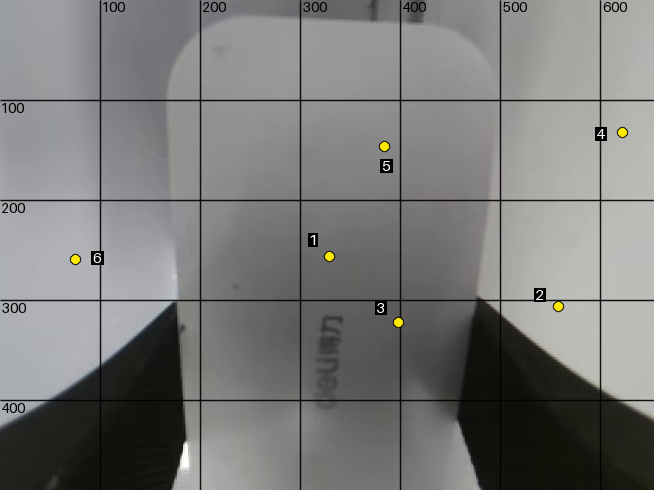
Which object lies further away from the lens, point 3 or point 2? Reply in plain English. Measured from the camera, the farther of point 3 and point 2 is point 2.
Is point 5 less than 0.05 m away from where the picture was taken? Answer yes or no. no
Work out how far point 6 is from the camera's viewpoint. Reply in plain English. From the look of it, point 6 is 0.161 m from the camera.
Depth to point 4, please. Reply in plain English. Point 4 lies at roughly 0.184 m from the camera.
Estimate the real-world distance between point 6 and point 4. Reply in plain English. From point 6 to point 4 it is 0.195 m.
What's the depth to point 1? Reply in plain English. Along the camera's viewing axis, point 1 is 0.099 m out.
